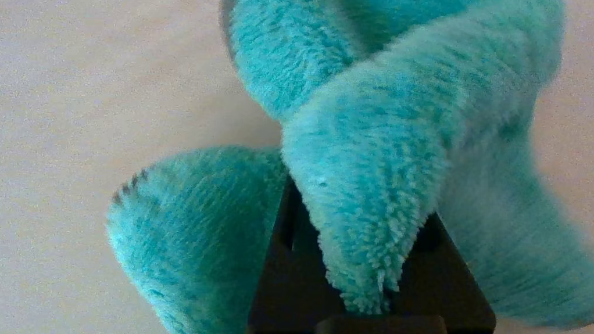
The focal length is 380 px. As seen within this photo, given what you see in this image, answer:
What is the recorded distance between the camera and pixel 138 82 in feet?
0.441

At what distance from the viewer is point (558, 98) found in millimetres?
162

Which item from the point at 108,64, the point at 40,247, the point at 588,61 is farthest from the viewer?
the point at 588,61

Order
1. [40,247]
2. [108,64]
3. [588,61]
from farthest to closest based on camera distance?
1. [588,61]
2. [108,64]
3. [40,247]

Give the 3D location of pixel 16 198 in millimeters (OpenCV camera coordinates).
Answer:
(-82, 9, 113)

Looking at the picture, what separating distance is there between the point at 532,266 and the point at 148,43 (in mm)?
162

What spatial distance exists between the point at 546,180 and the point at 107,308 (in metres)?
0.159

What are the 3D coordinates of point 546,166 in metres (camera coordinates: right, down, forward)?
(0.102, 0.000, 0.145)

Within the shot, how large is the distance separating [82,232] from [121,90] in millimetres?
50

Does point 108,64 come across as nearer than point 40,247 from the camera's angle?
No

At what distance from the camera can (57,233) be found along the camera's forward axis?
0.111m

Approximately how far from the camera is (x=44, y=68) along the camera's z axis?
0.132m

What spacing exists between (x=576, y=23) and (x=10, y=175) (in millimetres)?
258

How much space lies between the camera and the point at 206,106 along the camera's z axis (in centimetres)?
13.4

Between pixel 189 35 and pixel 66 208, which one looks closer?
pixel 66 208

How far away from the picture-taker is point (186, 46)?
144mm

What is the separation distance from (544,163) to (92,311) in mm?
167

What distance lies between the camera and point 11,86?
127mm

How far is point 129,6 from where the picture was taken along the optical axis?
14.8cm

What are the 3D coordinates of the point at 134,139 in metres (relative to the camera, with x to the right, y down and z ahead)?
(-0.053, -0.009, 0.125)

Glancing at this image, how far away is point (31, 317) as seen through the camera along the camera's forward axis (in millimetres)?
101

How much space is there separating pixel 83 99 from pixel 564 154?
0.612 ft

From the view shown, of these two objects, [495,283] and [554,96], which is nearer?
[495,283]
